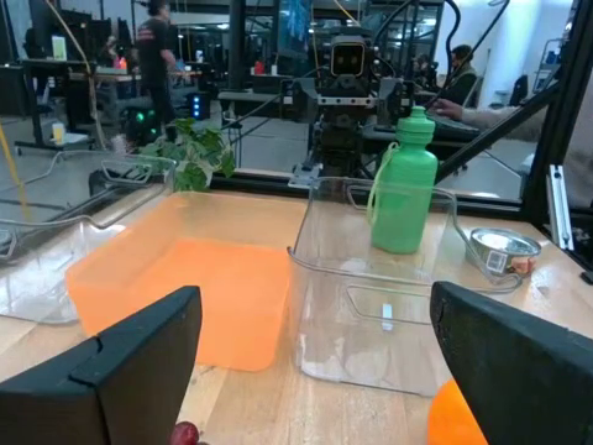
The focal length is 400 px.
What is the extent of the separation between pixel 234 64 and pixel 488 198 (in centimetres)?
81.5

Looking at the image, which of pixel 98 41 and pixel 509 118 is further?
pixel 98 41

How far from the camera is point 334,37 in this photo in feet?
1.828

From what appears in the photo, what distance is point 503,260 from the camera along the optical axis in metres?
0.512

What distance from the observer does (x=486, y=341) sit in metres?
0.083

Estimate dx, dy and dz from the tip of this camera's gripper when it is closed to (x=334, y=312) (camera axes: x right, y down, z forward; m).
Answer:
(0.024, 0.050, 0.205)

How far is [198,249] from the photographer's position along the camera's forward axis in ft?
1.752

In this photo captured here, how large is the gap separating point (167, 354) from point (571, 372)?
7.2 cm

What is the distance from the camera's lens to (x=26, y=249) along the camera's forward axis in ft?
1.172

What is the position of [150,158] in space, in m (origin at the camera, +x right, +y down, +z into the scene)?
(-0.222, -0.096, 0.596)

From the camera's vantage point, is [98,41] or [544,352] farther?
[98,41]

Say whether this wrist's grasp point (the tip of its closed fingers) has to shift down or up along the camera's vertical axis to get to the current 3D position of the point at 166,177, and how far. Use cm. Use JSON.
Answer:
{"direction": "up", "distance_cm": 8.8}

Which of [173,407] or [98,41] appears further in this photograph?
[98,41]

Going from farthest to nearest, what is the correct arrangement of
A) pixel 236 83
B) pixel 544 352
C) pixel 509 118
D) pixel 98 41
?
pixel 98 41 → pixel 236 83 → pixel 509 118 → pixel 544 352

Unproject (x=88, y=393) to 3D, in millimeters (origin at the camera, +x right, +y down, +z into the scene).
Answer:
(-30, 24, 55)

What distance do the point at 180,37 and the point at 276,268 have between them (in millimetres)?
3722

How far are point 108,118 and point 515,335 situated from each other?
3900 mm

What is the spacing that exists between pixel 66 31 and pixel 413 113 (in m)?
3.694

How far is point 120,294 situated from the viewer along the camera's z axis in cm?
30.8

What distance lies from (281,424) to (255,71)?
1.151m

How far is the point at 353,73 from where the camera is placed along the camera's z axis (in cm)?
55.2

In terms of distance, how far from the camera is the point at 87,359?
0.209 feet

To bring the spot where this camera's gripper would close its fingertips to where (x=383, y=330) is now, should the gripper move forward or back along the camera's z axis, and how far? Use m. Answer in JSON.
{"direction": "forward", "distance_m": 0.207}

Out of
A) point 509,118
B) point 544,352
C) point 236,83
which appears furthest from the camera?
point 236,83

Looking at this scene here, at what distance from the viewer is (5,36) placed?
331.5cm

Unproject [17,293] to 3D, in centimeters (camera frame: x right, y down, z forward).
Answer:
(-27.8, 7.1, 38.2)

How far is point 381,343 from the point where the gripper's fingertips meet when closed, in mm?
234
